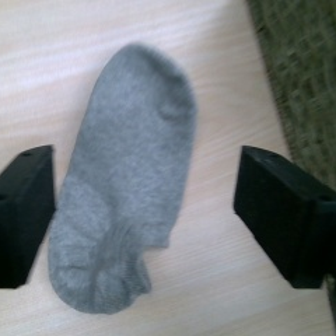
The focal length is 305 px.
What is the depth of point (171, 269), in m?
0.198
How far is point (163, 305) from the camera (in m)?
0.197
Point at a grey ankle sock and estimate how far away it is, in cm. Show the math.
Location: (123, 174)
Opposite edges: (85, 311), (164, 57)
Apparent size = sqrt((164 - 85)**2 + (311 - 57)**2) = 266 px
Real size ~ 16.1 cm
Distance from the camera = focal length * real size / apparent size = 305 * 16.1 / 266 = 18.5 cm
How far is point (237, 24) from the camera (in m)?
0.201
